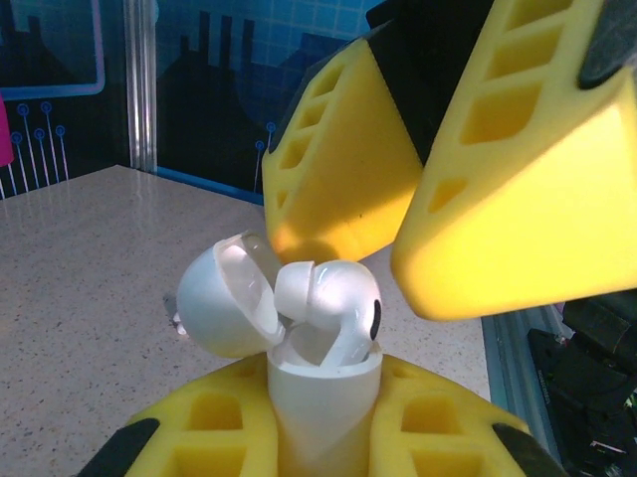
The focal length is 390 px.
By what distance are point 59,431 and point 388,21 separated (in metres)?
0.34

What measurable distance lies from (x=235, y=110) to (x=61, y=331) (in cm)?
49.8

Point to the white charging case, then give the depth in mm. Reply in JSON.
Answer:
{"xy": [320, 402], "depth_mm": 62}

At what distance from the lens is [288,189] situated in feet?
0.30

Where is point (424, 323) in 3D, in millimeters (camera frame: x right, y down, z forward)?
(129, 104, 471)

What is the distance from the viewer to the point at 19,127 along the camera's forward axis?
572 mm

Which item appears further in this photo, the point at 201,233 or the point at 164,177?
the point at 164,177

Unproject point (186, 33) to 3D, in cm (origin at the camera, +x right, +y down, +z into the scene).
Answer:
(-24.0, -37.3, 69.8)

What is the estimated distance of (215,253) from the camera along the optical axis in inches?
2.55

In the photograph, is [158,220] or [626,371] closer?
[626,371]

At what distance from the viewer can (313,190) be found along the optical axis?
3.59 inches

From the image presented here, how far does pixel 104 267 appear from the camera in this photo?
46.4cm

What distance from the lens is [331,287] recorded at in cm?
6.9

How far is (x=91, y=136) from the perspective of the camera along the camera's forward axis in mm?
695

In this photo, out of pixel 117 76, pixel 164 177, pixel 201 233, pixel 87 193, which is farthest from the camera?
pixel 164 177

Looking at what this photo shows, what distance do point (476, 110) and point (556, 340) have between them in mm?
505

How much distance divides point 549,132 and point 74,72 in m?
0.77

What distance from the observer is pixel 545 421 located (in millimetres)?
366
